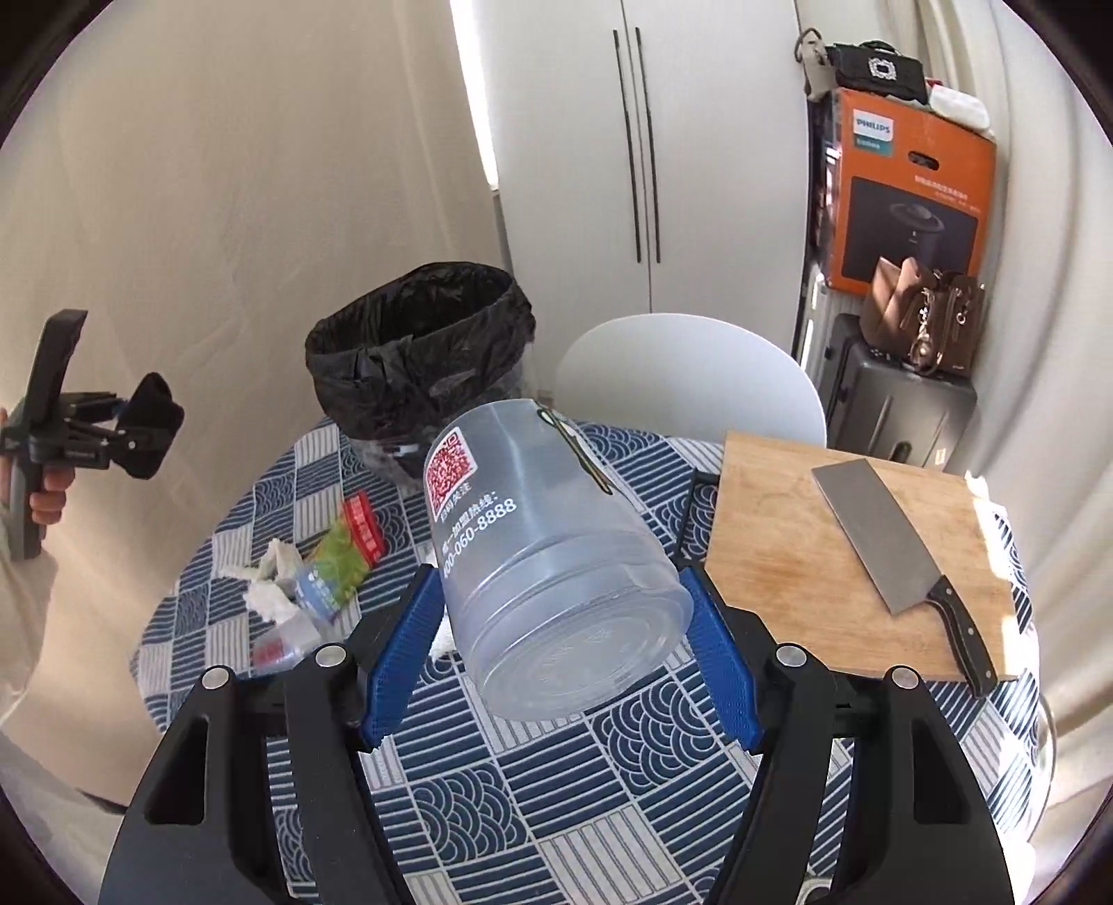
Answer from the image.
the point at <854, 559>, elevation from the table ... 0.7 inches
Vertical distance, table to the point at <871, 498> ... 0.9 inches
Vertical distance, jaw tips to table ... 8.3 inches
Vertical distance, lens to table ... 12.8 inches
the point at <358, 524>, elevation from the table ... 1.8 inches
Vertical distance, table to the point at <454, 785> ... 0.0 inches
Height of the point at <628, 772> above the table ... 0.0 inches
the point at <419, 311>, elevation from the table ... 5.3 inches
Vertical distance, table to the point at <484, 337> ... 6.6 inches
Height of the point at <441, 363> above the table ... 6.3 inches
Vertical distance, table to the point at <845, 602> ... 0.7 inches
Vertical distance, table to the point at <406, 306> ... 5.8 inches
